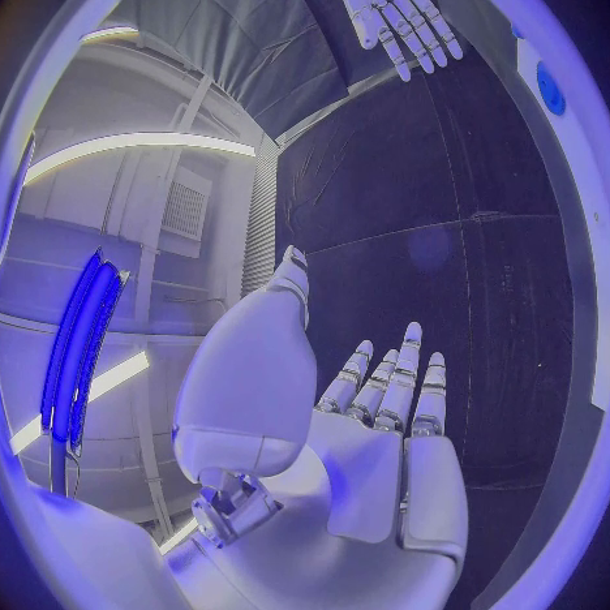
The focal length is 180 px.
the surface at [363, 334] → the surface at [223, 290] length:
1.63 m
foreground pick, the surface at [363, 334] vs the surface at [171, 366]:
the surface at [363, 334]
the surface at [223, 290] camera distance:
1.85 m
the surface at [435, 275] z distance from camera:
0.52 m
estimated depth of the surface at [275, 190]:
1.27 m
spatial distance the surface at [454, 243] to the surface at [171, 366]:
2.33 m
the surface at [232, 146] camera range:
1.43 m
